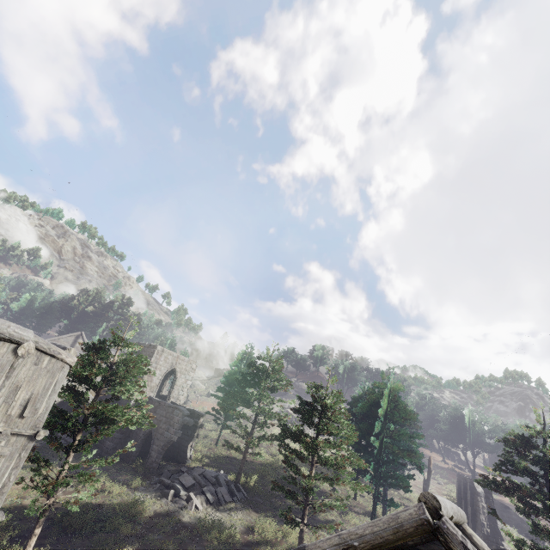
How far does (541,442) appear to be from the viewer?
52688 mm

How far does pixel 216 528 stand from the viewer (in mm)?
15211

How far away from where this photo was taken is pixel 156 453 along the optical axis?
72.9 ft

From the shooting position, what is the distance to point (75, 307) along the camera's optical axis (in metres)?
53.5

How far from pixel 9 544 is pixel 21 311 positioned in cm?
5799

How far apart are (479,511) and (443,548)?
96.5ft

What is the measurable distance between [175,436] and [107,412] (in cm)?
1102

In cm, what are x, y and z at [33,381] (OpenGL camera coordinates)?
(-894, -395, -1016)

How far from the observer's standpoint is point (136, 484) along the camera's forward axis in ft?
63.3

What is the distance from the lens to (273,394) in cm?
7944

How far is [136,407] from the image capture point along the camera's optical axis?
14102mm

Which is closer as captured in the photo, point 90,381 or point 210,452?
point 90,381

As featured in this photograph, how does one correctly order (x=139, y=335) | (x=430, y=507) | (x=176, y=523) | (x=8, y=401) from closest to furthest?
(x=430, y=507) < (x=8, y=401) < (x=176, y=523) < (x=139, y=335)

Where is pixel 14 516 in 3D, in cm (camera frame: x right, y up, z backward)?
(-1350, -1248, -1423)

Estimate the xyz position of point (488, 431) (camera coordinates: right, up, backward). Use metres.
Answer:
(41.42, -30.42, -53.34)

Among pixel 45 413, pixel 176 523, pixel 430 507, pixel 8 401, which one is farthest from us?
pixel 176 523

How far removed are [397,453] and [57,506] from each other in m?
22.9

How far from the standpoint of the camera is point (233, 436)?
35156 millimetres

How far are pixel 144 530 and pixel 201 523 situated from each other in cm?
312

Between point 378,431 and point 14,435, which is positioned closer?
point 14,435

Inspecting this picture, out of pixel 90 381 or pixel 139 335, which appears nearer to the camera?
pixel 90 381

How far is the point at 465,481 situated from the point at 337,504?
3084 centimetres

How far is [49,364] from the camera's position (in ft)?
34.8
